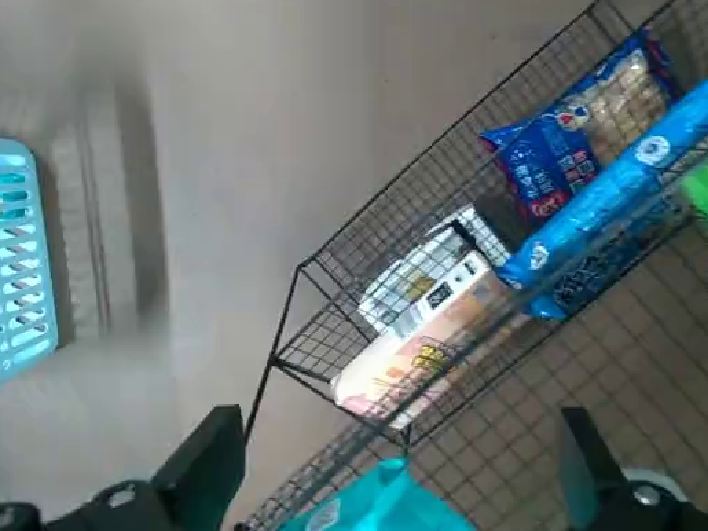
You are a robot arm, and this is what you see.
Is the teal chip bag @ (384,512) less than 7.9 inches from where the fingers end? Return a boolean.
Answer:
true
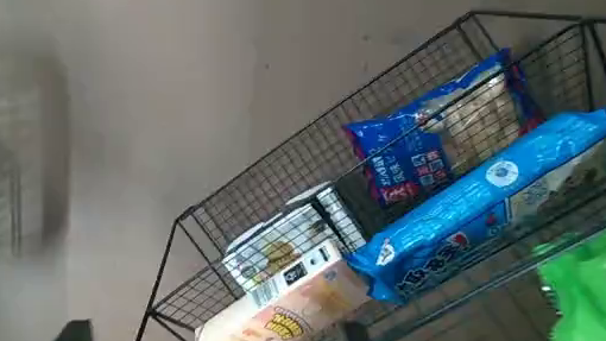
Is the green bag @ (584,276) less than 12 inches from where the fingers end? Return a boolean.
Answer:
true
